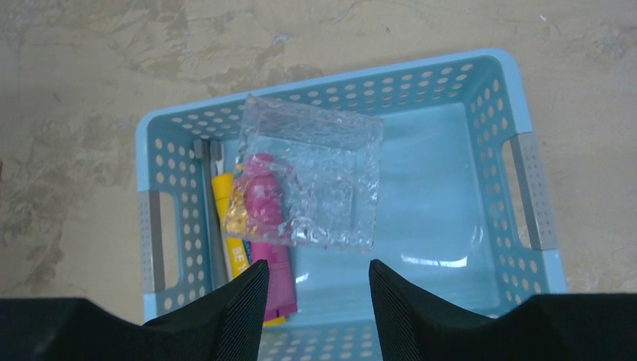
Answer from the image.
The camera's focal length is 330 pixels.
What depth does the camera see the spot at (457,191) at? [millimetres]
300 mm
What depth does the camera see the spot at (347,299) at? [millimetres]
304 mm
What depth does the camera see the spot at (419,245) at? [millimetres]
300 mm
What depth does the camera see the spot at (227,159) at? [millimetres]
335 mm
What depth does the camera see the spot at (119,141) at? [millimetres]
364 mm
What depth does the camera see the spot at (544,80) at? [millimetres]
302 mm
